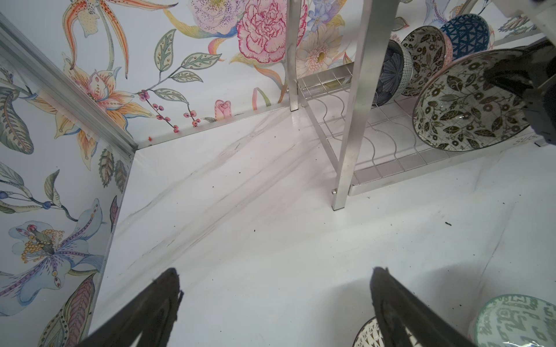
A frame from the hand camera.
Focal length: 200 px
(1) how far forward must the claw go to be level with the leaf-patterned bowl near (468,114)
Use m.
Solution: 0.214
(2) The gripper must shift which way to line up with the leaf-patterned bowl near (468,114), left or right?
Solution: right
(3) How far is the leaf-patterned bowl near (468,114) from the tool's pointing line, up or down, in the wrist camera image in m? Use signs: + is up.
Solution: +0.028
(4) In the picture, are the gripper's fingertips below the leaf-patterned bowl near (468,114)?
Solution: yes
